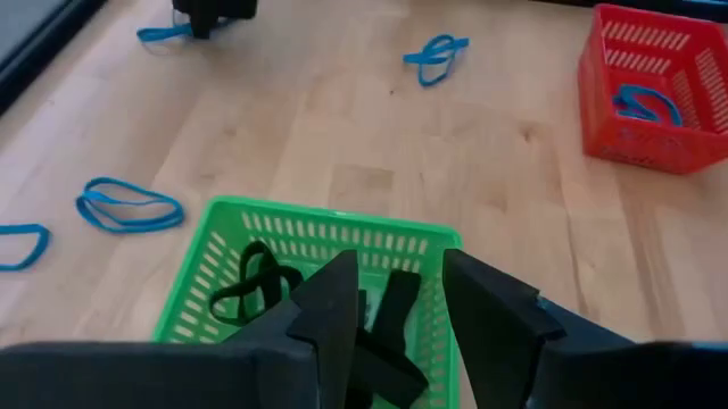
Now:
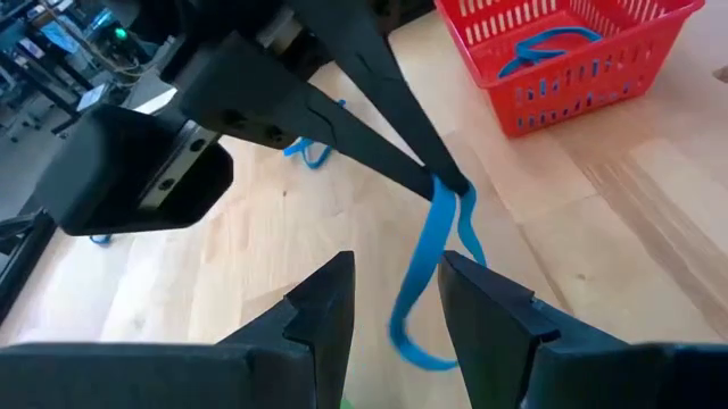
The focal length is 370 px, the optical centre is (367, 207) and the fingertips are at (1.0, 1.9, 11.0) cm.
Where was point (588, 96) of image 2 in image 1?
[653, 157]
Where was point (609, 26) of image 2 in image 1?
[691, 116]
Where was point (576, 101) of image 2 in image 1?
[644, 156]
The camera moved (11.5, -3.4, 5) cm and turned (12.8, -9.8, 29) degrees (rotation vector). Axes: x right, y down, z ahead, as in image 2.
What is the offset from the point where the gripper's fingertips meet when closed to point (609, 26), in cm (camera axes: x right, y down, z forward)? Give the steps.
In image 1: (691, 116)
Lens distortion: small
With the camera's turn undone = (691, 116) rotated by (-12.8, 9.8, -29) degrees = (708, 18)
Parallax in x = 708 - 609 = 99 px
Pixels from centre = 708 - 367 = 341 px
Depth = (focal length * move right - pixels from centre * move ahead) / parallax = (370 * 11.5 - 341 * 5) / 99 = (4255 - 1705) / 99 = 2550 / 99 = 25.8 cm
Right of the camera ≈ 17.1 cm
Down from the camera ≈ -12.9 cm
From the fingertips = (right, down, depth) - fingertips = (17.1, -12.9, 25.8) - (1.0, 1.9, 11.0) = (16.1, -14.8, 14.8) cm
Is that point where the fingertips would close? no
